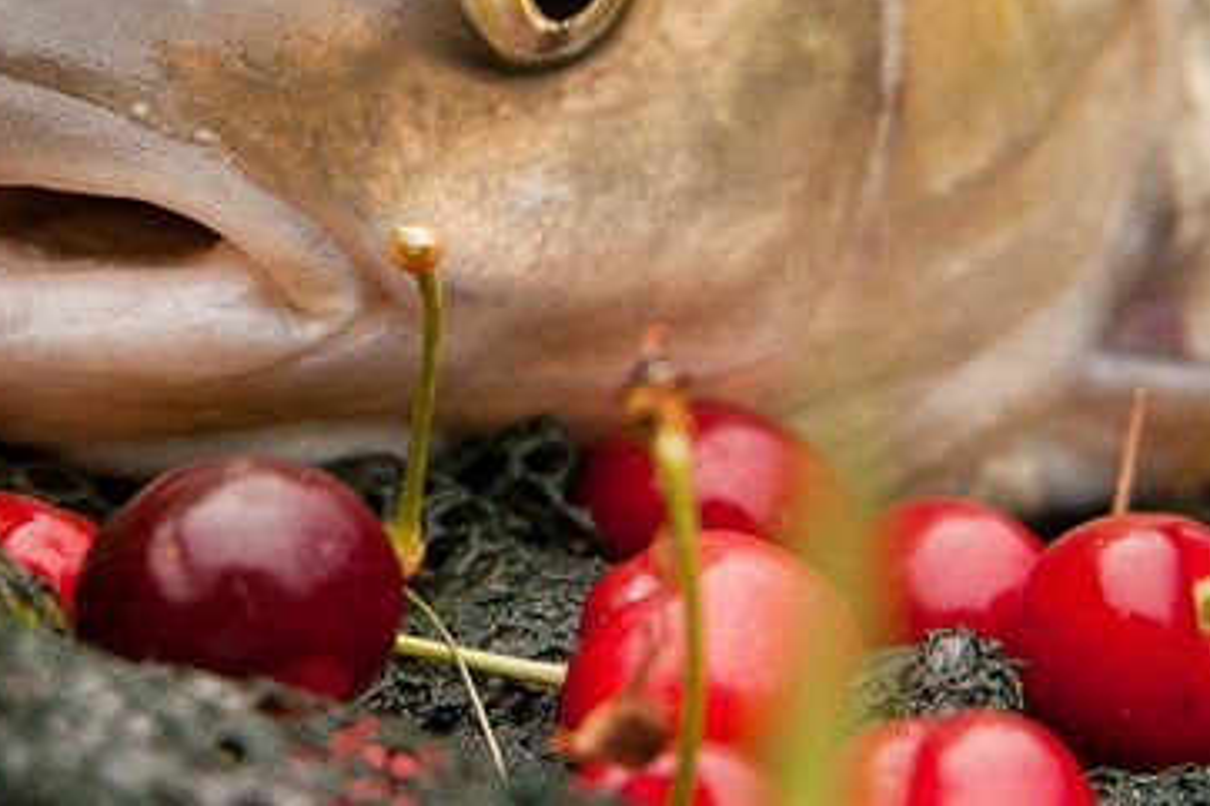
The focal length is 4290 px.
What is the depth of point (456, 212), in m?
0.322
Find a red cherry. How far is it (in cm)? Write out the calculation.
Pixel: (245, 576)
Opposite edges: (88, 560), (399, 593)
Apparent size = sqrt((399 - 88)^2 + (593 - 560)^2) = 313 px
Actual size ≈ 2.0 cm
Depth = focal length * actual size / apparent size = 4290 * 2.0 / 313 = 27.4 cm
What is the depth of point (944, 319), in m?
0.366
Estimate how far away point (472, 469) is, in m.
0.336
